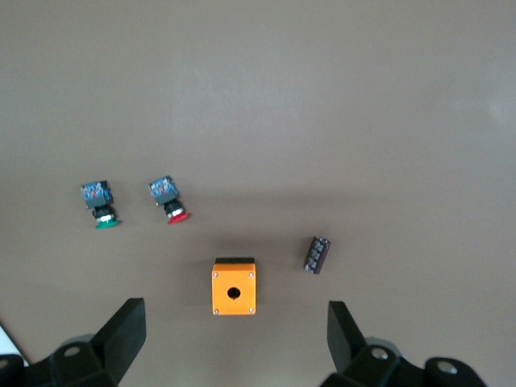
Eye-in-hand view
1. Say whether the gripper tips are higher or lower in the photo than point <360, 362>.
Higher
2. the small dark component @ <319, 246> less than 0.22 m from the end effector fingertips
No
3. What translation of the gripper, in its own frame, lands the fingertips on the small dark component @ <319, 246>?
Right: 0.119 m / down: 0.075 m / forward: 0.377 m
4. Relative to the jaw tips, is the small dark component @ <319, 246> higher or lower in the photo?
Higher
